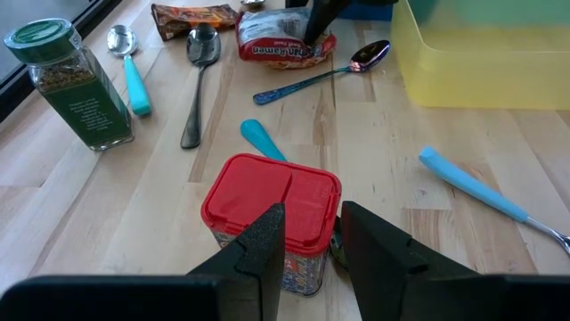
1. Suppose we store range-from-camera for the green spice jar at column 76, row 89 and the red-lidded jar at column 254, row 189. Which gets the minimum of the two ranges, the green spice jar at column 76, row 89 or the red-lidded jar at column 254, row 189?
The red-lidded jar.
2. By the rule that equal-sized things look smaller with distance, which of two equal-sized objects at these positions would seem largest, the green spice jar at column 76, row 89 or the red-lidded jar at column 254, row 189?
The red-lidded jar.
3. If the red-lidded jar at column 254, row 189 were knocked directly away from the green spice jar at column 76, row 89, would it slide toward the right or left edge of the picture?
Right.
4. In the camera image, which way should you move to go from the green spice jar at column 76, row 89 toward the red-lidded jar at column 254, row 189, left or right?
Right.
